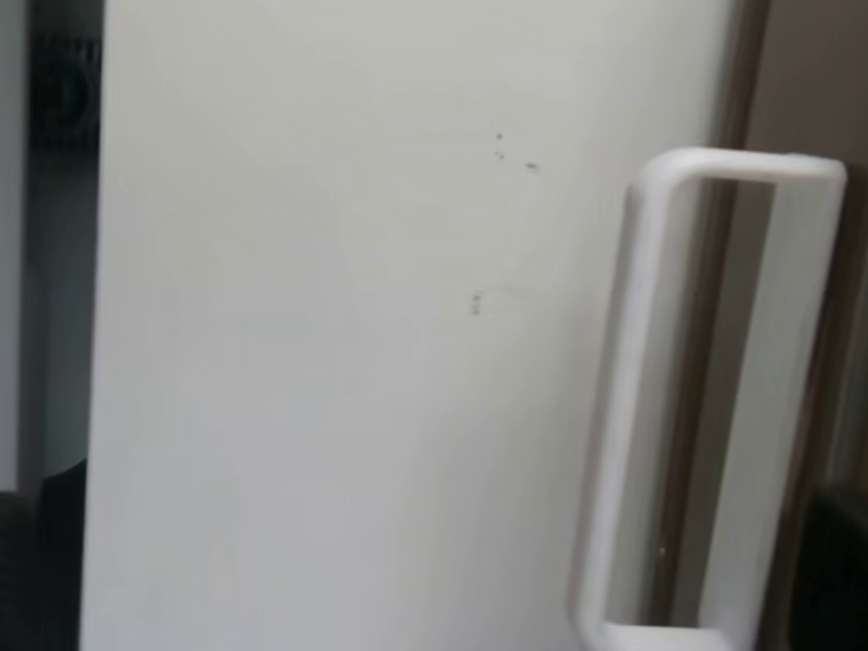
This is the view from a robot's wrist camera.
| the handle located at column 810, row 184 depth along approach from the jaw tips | 68 millimetres |
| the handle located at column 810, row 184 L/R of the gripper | Right |
